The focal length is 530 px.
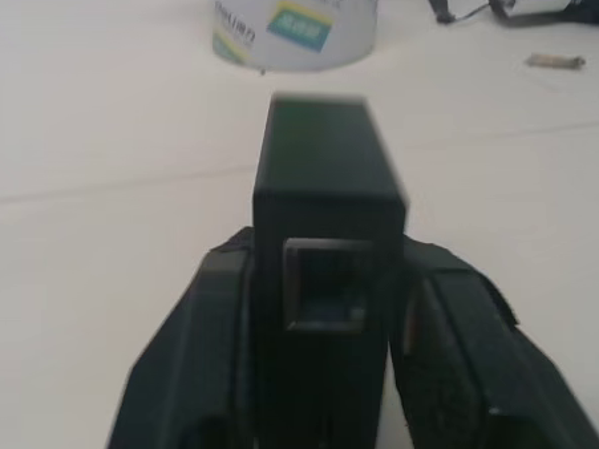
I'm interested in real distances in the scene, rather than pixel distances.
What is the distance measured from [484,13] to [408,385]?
351mm

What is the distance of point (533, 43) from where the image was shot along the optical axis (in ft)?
1.083

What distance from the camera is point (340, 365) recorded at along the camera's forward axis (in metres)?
0.081

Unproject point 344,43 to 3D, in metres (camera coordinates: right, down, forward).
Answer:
(0.024, -0.098, 0.279)

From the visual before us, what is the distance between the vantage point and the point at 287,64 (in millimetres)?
280

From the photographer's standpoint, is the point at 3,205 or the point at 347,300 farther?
the point at 3,205

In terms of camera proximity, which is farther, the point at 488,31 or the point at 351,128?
the point at 488,31

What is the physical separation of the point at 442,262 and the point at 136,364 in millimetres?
46

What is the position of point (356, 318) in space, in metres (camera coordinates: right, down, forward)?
(0.008, 0.014, 0.078)

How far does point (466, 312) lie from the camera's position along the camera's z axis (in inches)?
2.73

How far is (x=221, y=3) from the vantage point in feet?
0.882

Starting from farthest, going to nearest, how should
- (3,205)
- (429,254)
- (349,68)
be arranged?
(349,68) > (3,205) > (429,254)

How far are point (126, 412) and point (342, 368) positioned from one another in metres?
0.033

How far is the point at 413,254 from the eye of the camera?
0.272 feet

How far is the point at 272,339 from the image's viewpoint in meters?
0.079

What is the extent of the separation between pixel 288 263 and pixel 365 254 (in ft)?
0.036

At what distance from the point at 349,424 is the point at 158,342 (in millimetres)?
36

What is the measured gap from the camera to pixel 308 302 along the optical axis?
7.7 centimetres

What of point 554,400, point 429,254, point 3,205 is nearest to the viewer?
point 554,400

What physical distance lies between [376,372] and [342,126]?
42 mm

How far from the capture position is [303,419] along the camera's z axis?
85 mm

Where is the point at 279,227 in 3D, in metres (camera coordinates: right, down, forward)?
(-0.003, 0.000, 0.073)

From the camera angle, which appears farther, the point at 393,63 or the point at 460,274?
the point at 393,63
